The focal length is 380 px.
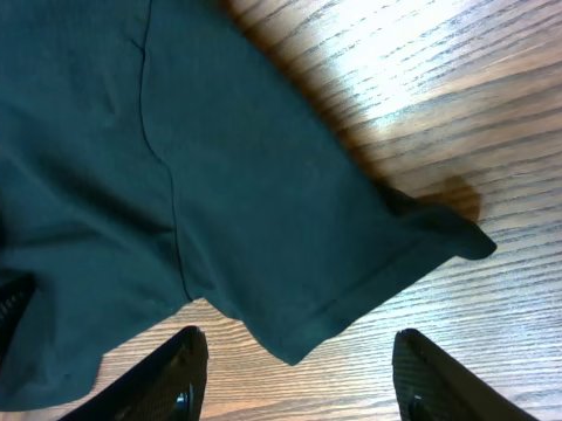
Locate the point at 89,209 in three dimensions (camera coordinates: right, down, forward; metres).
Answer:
(-0.123, 0.000, 0.251)

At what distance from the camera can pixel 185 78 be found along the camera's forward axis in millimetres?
194

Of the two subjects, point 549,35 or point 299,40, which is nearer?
point 549,35

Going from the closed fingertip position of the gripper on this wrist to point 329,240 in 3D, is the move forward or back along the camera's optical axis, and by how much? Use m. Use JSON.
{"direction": "forward", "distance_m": 0.103}

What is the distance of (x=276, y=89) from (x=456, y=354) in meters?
0.169

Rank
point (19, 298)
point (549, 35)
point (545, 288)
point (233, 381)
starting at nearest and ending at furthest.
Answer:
point (549, 35) < point (545, 288) < point (233, 381) < point (19, 298)

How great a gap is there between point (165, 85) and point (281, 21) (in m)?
0.069

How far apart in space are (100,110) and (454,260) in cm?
21.0

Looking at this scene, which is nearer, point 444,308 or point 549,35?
point 549,35

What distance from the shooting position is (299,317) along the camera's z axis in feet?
0.733

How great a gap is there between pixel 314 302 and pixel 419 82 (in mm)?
128

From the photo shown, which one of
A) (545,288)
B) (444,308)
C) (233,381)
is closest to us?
(545,288)

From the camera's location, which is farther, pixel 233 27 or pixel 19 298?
pixel 19 298

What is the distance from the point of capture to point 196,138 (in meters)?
0.203

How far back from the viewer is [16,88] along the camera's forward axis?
0.767 ft

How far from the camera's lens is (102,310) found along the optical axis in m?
0.298

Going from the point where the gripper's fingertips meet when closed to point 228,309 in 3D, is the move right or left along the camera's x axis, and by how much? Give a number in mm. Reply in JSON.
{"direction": "left", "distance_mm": 37}

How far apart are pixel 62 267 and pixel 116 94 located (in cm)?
15.4

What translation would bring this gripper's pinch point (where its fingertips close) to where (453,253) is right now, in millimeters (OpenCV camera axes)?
(76, -15, 77)

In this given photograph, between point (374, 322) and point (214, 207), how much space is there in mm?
112

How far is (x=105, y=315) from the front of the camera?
0.298 m

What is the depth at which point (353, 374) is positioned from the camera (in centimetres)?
23.4

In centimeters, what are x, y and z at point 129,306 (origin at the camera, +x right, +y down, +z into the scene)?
(-11.1, 7.1, 28.5)

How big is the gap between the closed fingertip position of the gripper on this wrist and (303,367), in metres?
0.168

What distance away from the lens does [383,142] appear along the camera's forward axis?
176mm

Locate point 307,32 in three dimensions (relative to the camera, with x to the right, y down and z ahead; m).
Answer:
(0.012, -0.081, 0.171)

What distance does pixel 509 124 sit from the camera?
6.03 inches
